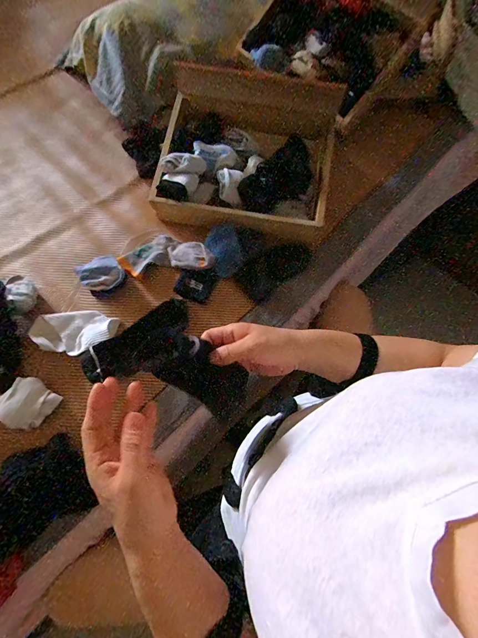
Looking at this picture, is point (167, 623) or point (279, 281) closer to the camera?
point (167, 623)

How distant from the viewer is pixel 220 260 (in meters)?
0.654

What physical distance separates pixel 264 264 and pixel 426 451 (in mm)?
504

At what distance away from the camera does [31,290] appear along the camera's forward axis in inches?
22.77

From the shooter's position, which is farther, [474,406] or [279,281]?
[279,281]

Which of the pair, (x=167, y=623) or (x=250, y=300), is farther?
(x=250, y=300)

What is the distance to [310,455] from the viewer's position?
0.275 meters

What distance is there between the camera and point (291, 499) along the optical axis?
0.250 meters

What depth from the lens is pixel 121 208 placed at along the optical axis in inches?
27.97

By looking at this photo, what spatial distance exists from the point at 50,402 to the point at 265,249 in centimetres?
49.2

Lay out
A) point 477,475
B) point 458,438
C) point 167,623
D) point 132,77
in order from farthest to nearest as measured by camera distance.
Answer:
point 132,77
point 167,623
point 458,438
point 477,475

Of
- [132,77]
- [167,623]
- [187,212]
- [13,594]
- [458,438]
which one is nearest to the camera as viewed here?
[458,438]

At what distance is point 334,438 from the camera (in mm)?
273

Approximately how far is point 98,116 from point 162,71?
0.719ft

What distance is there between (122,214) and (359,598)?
74.3 centimetres

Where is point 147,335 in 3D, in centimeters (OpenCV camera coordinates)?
(-18.2, 3.4, 61.5)

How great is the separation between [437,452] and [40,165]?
3.105 ft

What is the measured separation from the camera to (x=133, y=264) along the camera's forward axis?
646 mm

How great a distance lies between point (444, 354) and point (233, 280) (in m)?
0.406

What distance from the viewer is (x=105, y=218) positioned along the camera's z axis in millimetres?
703

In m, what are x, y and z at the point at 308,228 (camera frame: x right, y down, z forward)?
(0.143, -0.186, 0.639)

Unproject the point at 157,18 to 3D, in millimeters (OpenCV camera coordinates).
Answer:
(-205, -760, 784)

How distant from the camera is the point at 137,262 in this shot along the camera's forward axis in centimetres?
64.8
